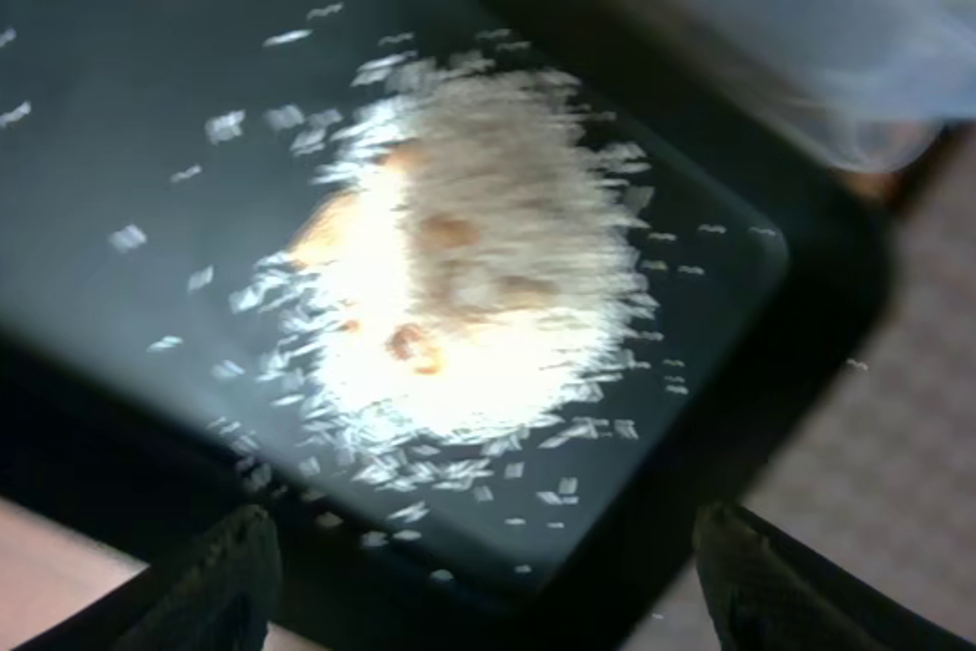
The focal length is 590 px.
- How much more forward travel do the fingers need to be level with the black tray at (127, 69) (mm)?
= 107
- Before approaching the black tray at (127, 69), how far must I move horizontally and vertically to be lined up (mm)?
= left by 99 / up by 65
